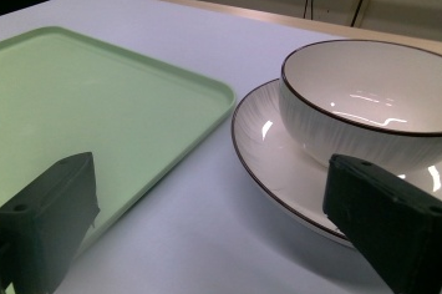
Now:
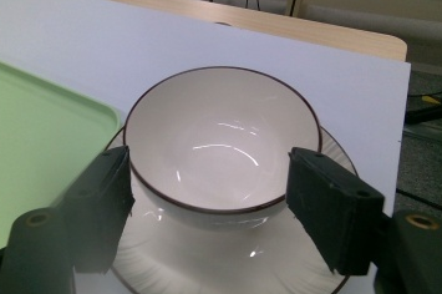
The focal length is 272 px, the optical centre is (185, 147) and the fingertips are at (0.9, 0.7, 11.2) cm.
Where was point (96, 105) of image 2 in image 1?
[206, 81]
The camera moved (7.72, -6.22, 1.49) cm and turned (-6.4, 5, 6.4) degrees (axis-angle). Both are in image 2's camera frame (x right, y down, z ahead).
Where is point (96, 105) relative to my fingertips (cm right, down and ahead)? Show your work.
In image 1: (206, 81)
Lens distortion: small
Corrected for the turn = (206, 81) rotated by (6.4, -5, -6.4) degrees = (173, 47)
Shift in x = 173 - 96 = 77 px
Pixels from centre = 173 - 185 = -12 px
Depth = (focal length × move right - pixels from centre × move ahead) / shift = (272 × 7.72 - (-12) × 1.49) / 77 = (2099.84 - (-17.88)) / 77 = 2117.72 / 77 = 27.5 cm
Right of the camera = (x - centre x) × depth / focal length = (96 - 185) × 27.5 / 272 = -9.0 cm
Down from the camera = (y - centre y) × depth / focal length = (105 - 147) × 27.5 / 272 = -4.2 cm
Offset = (right, down, depth) - fingertips = (-9.0, -4.2, 27.5) - (0.9, 0.7, 11.2) = (-9.9, -4.9, 16.3) cm
Between the fingers? no
